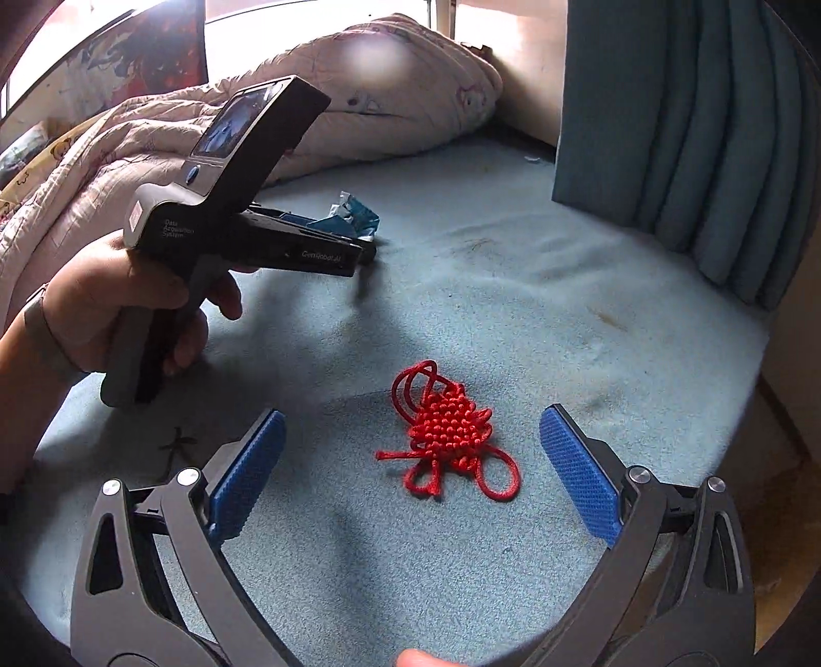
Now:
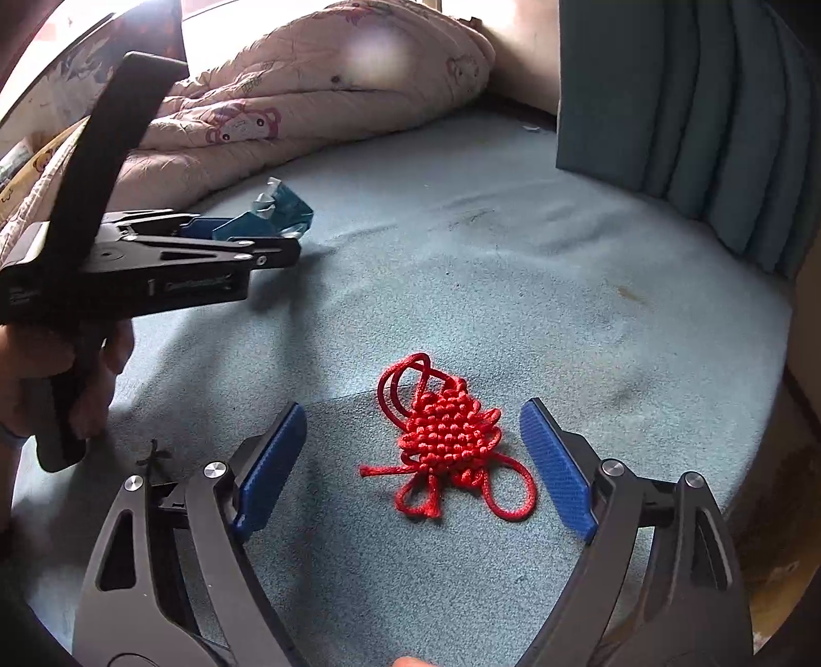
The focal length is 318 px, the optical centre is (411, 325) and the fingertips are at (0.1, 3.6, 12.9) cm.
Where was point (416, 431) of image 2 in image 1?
[423, 424]
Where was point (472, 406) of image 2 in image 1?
[469, 406]
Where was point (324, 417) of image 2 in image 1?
[343, 411]
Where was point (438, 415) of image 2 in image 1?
[441, 411]
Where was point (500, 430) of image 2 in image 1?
[491, 426]
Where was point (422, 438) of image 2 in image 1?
[428, 429]
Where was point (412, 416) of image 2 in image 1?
[420, 411]
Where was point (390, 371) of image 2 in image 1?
[403, 375]
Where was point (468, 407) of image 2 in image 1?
[466, 406]
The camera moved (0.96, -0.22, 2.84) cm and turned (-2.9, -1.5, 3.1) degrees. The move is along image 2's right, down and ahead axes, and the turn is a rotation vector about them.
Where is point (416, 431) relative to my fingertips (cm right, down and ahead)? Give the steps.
Match in image 1: (423, 424)
Lens distortion: small
Without the rotation = (423, 424) rotated by (2.9, 1.5, -3.1) degrees = (436, 406)
Shift in y = 406 − 431 = -25 px
Pixels from centre = 406 − 325 = 81 px
Depth = (focal length × move down − pixels from centre × move ahead) / shift = (318 × (-0.22) − 81 × 2.84) / (-25) = (-69.96 − 230.04) / (-25) = -300 / (-25) = 12.0 cm
Right of the camera ≈ 0.2 cm
Down from the camera ≈ 4.2 cm
Offset = (right, down, depth) − fingertips = (0.2, 4.2, 12.0) − (0.1, 3.6, 12.9) = (0.1, 0.6, -0.9) cm
Between the fingers? yes
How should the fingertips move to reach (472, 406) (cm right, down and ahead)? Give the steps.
Match in image 1: (469, 406)
Lens distortion: small
Without the rotation = (469, 406) rotated by (2.9, 1.5, -3.1) degrees = (481, 386)
Shift in y = 386 − 406 = -20 px
Pixels from centre = 386 − 325 = 61 px
Depth = (focal length × move down − pixels from centre × move ahead) / shift = (318 × (-0.22) − 61 × 2.84) / (-20) = (-69.96 − 173.24) / (-20) = -243.2 / (-20) = 12.2 cm
Right of the camera = (x − centre x) × depth / focal length = (472 − 411) × 12.2 / 318 = 2.3 cm
Down from the camera = (y − centre y) × depth / focal length = (406 − 325) × 12.2 / 318 = 3.1 cm
Offset = (right, down, depth) − fingertips = (2.3, 3.1, 12.2) − (0.1, 3.6, 12.9) = (2.2, -0.5, -0.7) cm
Between the fingers? maybe
